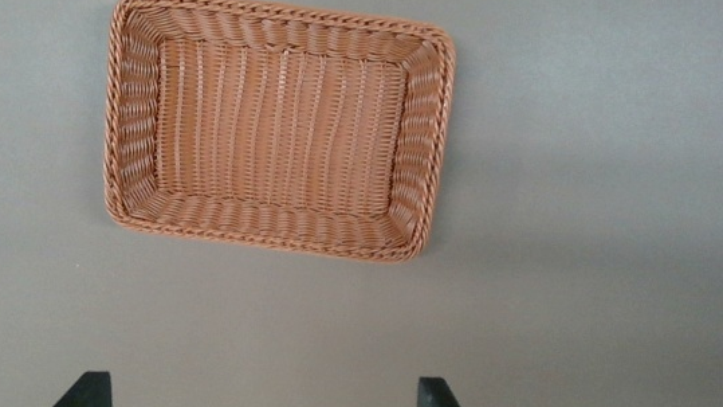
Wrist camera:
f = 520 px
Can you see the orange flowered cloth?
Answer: no
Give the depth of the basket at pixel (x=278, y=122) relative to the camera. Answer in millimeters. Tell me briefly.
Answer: 587 mm.
